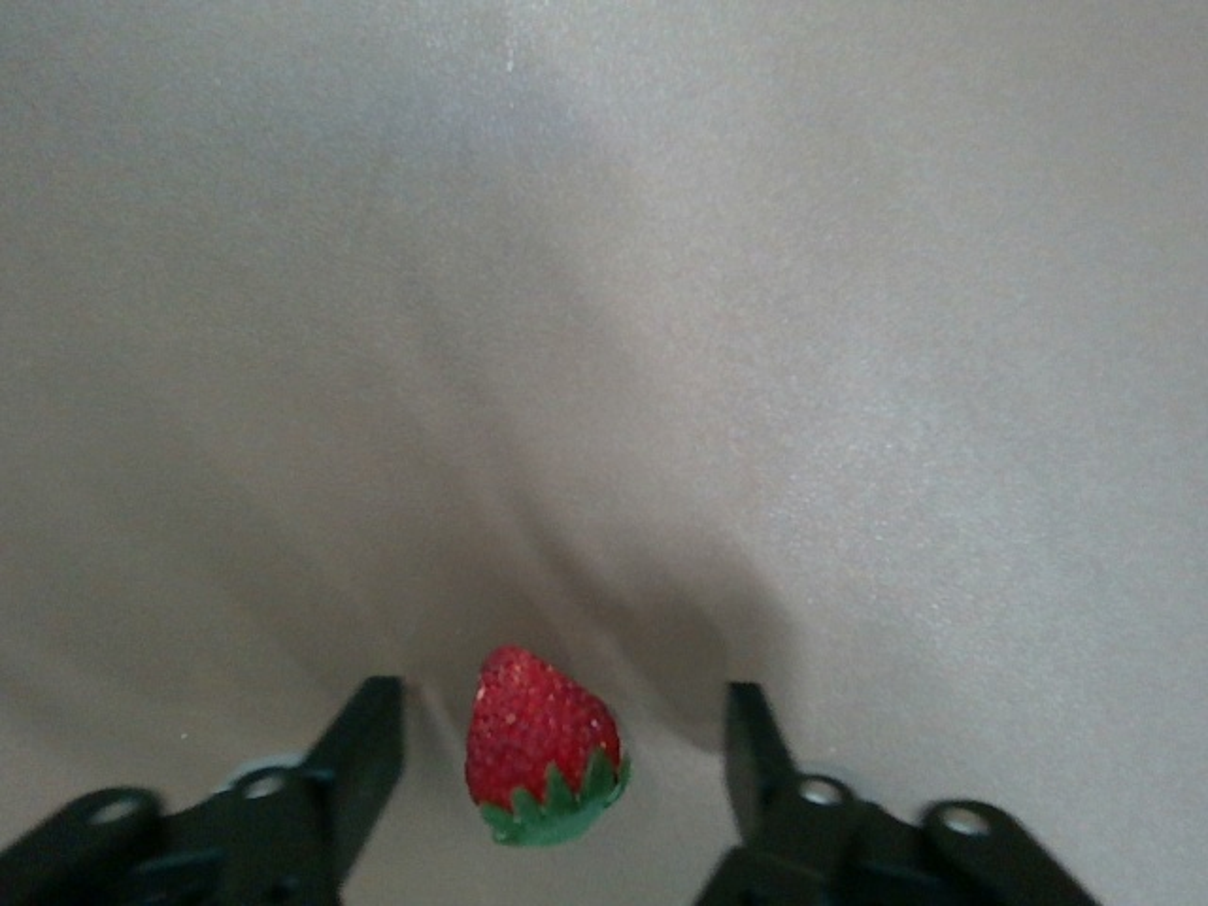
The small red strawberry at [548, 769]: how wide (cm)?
about 3.1 cm
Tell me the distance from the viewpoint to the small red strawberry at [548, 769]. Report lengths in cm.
about 13.0 cm
